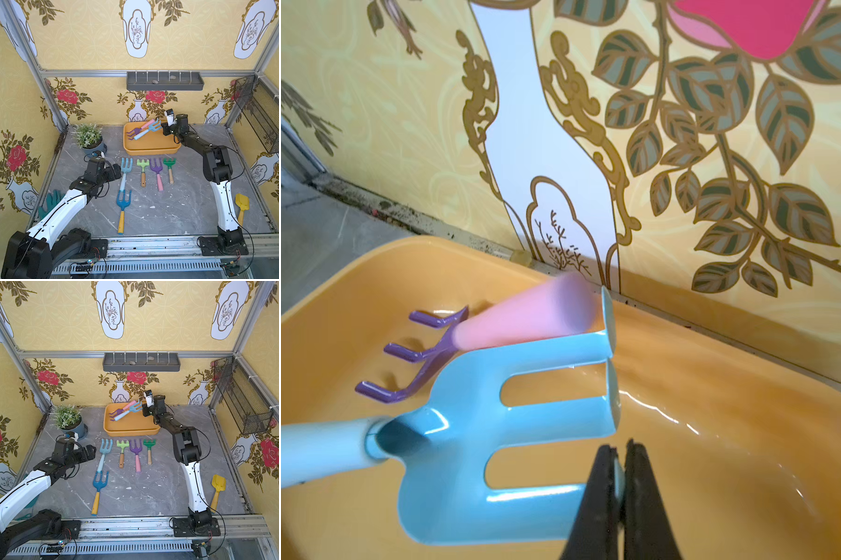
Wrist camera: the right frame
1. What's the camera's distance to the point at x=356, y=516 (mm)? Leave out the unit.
214
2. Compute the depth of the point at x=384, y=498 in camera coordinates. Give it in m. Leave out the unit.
0.214
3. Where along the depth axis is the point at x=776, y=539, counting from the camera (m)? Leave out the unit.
0.143
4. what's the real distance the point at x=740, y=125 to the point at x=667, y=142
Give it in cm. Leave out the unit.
3.9
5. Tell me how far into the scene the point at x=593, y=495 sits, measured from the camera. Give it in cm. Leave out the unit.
7.2
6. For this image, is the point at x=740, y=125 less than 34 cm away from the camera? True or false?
true
